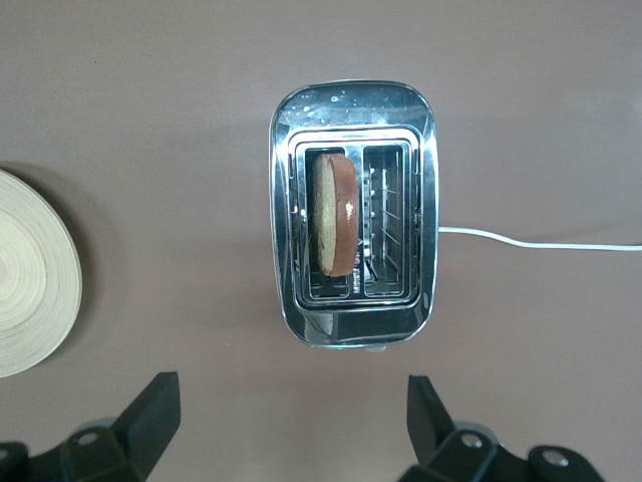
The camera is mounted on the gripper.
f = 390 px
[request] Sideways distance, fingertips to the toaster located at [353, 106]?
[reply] It comes to 39 millimeters to the right.
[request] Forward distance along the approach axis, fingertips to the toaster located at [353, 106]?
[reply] 192 millimeters more.
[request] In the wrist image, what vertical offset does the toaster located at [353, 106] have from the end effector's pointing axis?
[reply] Should be 156 millimeters up.
